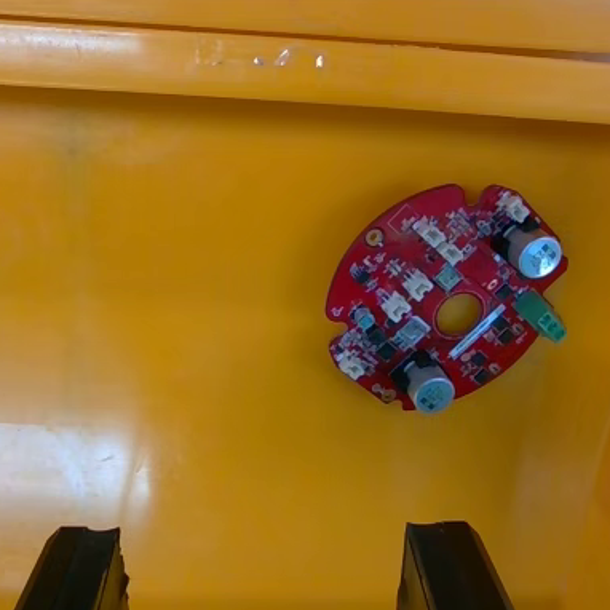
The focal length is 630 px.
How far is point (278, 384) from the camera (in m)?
0.25
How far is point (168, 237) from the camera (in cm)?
23.1
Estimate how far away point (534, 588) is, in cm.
29.5
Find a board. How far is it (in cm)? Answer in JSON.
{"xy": [444, 296], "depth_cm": 23.1}
